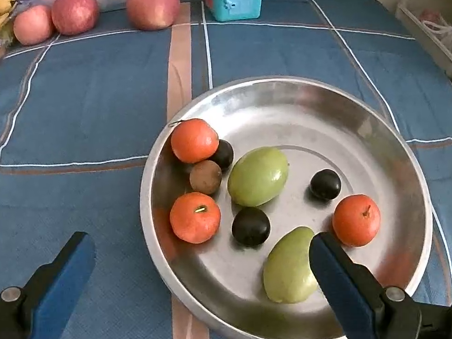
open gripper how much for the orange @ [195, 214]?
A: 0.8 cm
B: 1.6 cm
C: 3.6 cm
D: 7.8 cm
C
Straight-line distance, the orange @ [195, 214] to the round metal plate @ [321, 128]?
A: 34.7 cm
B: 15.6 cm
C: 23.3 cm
B
